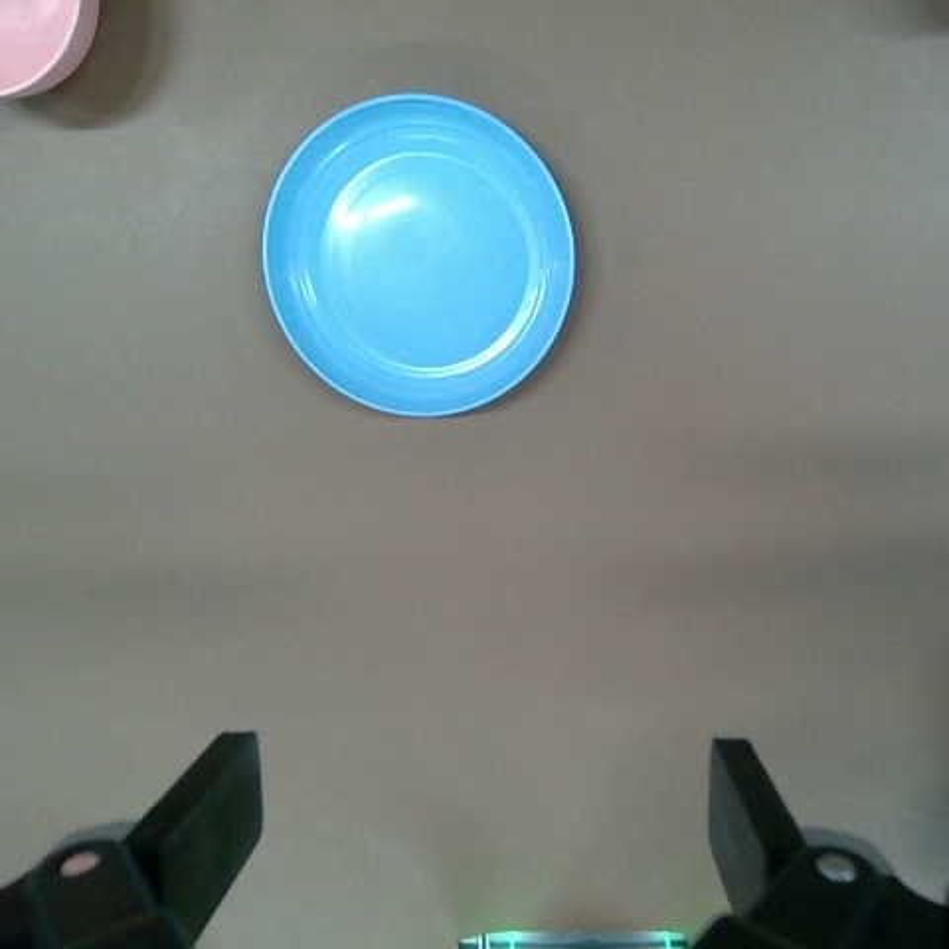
The sky blue plate: how wide?
Answer: Around 20.1 cm, I'd say.
Please report the distance between the lens and the sky blue plate.
Answer: Roughly 49.9 cm.
